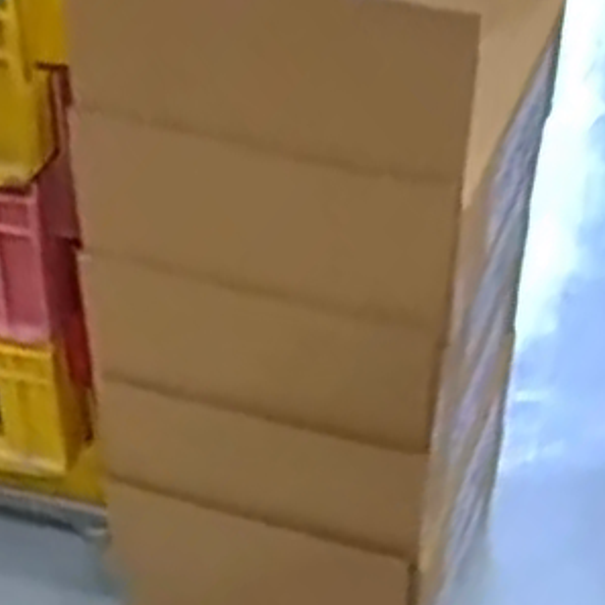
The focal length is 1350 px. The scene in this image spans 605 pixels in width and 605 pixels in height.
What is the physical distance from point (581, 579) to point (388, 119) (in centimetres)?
66.7

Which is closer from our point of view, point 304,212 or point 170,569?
point 304,212

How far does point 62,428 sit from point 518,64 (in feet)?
1.585

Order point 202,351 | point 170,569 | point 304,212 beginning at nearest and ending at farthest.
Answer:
1. point 304,212
2. point 202,351
3. point 170,569

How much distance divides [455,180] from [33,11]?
335 millimetres

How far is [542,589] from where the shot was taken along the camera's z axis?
1.332m

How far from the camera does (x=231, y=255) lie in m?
0.919

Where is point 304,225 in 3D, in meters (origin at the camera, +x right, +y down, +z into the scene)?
(0.001, -0.049, 0.876)

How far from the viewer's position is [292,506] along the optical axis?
105.1 cm

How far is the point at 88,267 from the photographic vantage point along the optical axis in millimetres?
983

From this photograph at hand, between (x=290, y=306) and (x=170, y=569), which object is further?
(x=170, y=569)

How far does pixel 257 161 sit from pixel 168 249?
10.9 cm

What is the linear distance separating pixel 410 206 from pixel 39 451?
48.7cm

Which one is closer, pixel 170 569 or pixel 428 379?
pixel 428 379

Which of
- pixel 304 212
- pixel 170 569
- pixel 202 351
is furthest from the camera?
pixel 170 569

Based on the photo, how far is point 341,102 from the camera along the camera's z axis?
0.853 metres

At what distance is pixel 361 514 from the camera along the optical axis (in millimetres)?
1032

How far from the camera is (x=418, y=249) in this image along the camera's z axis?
85.4 cm

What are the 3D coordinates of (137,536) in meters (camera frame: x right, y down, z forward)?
(-0.141, 0.199, 1.136)

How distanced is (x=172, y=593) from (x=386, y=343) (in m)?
0.374

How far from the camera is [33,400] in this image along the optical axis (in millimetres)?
1140

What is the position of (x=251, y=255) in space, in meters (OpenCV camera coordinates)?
(-0.034, -0.031, 0.912)

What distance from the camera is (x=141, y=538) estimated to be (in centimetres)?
113.3
